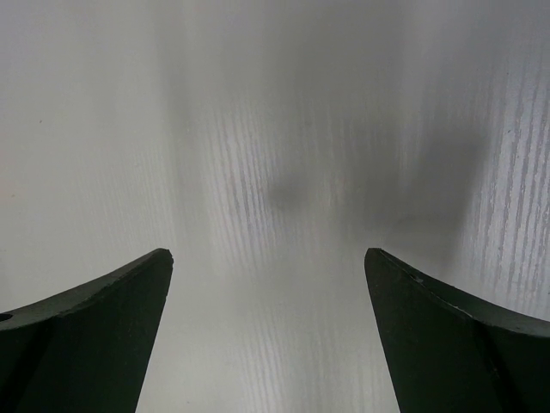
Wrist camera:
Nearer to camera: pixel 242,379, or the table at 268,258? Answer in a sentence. From the camera's viewpoint, the closer of pixel 242,379 and the table at 268,258 is the table at 268,258.
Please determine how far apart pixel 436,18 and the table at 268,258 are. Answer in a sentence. Pixel 436,18 and the table at 268,258 sit about 13.0 cm from each other.
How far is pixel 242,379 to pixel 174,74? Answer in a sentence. In the real scene, pixel 242,379 and pixel 174,74 are separated by 19.1 cm, point to point.
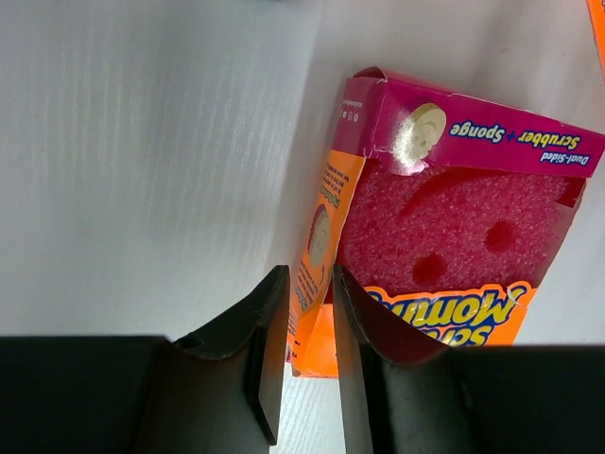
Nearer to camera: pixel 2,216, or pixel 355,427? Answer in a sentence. From the camera's viewpoint, the closer of pixel 2,216 and pixel 355,427 is pixel 355,427.
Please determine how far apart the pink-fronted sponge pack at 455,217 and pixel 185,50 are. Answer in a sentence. The pink-fronted sponge pack at 455,217 and pixel 185,50 sit about 12.4 cm from each other.
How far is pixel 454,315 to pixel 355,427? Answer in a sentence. In the real scene, pixel 454,315 and pixel 355,427 are separated by 11.1 cm, point to point.
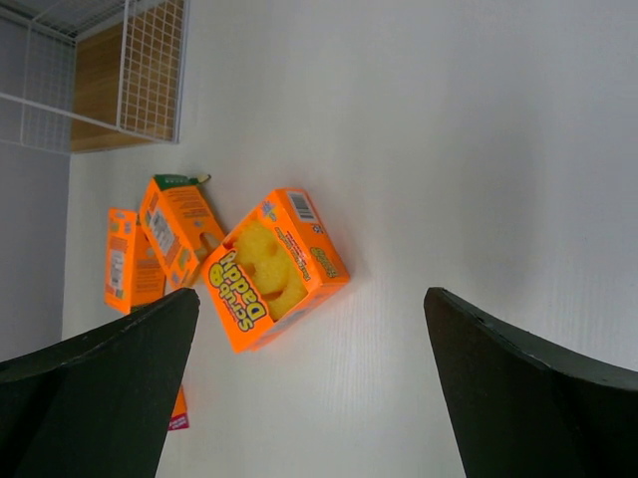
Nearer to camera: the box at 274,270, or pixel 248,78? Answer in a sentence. From the camera's viewpoint, the closer of the box at 274,270 and pixel 248,78 is the box at 274,270.
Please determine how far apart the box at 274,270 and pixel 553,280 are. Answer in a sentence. The box at 274,270 and pixel 553,280 sit about 22.2 cm from each other.
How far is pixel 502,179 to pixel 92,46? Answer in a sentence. In the real scene, pixel 502,179 and pixel 92,46 are separated by 67.6 cm, point to point.
